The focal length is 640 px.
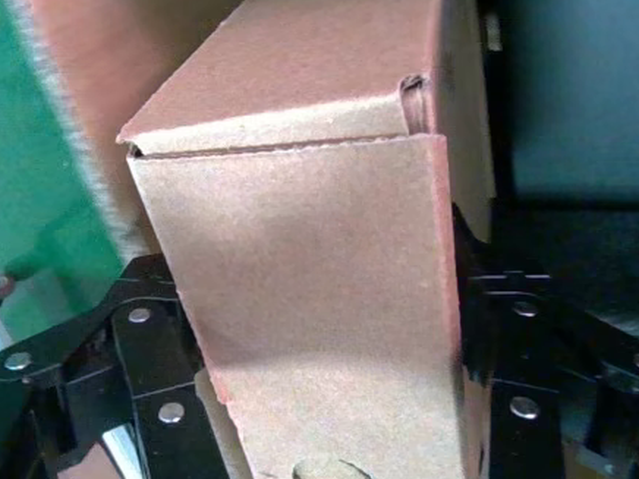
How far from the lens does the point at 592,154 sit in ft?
1.145

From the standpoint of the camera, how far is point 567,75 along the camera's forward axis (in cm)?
32.7

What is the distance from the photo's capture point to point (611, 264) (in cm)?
33.7

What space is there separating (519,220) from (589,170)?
48mm

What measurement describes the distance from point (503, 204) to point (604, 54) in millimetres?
105

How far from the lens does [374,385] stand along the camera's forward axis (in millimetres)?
131

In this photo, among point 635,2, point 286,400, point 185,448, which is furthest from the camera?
point 635,2

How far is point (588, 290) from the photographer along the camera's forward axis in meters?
0.328

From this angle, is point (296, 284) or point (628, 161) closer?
point (296, 284)

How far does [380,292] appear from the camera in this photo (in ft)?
0.388

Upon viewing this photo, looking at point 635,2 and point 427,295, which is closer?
point 427,295

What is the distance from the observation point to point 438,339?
122 mm

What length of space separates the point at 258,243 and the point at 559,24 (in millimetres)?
257

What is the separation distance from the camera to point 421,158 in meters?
0.102

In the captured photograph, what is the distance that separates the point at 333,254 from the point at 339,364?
27mm

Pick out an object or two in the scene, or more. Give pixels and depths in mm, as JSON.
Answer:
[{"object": "small cardboard box", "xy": [318, 296], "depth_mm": 122}]

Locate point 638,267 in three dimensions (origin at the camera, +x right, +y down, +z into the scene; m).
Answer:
(0.160, 0.014, 0.331)

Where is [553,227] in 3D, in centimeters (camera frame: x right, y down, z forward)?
(13.1, -0.7, 36.8)
